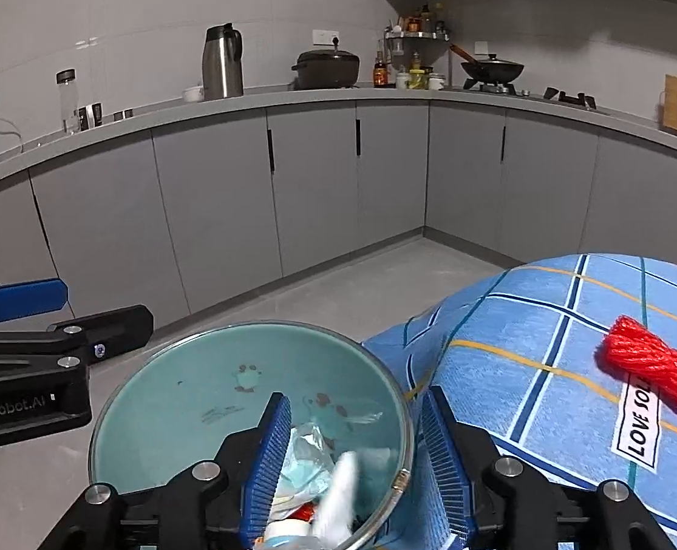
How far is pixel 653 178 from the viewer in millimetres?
929

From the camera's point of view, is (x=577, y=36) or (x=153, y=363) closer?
(x=153, y=363)

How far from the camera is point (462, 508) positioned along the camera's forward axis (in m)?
0.07

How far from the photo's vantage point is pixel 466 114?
148.3cm

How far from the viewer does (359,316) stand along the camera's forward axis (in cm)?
136.8

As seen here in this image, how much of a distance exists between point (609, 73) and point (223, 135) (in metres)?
1.76

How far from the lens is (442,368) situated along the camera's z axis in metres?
0.24

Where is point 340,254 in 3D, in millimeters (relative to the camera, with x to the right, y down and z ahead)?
(10, -88, 1626)

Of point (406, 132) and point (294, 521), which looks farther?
point (406, 132)

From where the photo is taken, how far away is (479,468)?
7.5 centimetres

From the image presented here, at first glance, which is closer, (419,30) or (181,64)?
(181,64)

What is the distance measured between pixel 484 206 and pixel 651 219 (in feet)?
2.50

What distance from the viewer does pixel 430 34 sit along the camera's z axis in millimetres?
1819

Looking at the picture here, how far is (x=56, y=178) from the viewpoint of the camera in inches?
31.77

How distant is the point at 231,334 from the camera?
12.20 inches

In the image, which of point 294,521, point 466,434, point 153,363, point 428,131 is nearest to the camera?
point 466,434

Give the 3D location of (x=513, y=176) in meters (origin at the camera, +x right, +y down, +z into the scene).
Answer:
(0.724, -0.421, 1.410)

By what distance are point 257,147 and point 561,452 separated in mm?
1222

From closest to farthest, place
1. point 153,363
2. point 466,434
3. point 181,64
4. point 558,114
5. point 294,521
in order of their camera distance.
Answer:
point 466,434 → point 153,363 → point 294,521 → point 558,114 → point 181,64

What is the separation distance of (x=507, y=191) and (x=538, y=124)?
336mm

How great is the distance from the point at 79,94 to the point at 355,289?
1.47 meters

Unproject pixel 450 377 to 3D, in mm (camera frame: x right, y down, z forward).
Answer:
(72, 65, 228)

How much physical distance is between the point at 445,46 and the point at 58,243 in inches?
87.97
